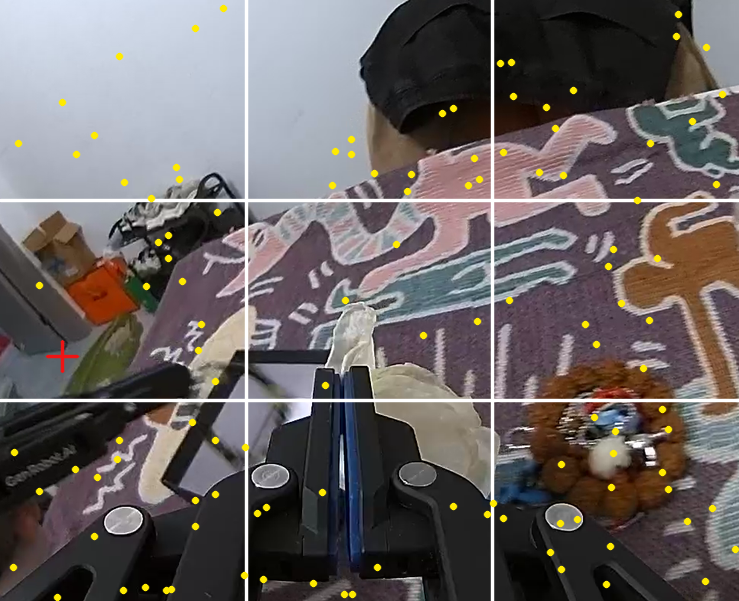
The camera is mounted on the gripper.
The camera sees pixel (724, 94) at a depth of 13.4 inches.
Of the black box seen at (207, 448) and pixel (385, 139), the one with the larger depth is pixel (385, 139).
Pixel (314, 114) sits 66.5 inches from the camera.
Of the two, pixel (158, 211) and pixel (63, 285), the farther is pixel (63, 285).
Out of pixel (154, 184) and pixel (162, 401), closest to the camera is pixel (162, 401).
